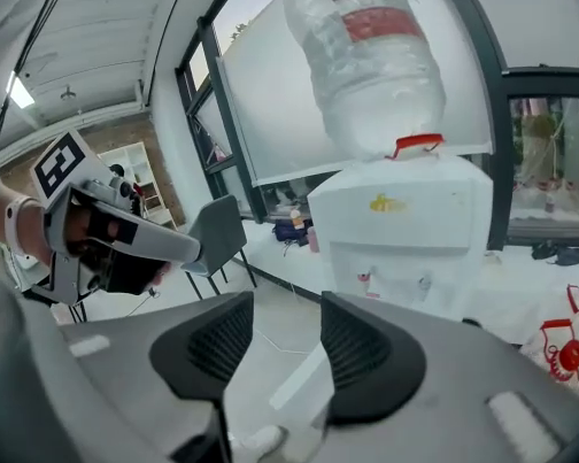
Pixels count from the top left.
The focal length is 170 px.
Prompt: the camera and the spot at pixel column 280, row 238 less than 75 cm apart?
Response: No.

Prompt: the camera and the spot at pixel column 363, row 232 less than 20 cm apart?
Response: No.

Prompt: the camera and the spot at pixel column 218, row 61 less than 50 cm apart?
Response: No.

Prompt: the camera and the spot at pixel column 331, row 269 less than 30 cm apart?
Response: No.

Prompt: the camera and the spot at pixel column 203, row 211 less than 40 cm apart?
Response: No.

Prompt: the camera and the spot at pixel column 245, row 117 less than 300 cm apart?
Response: Yes.

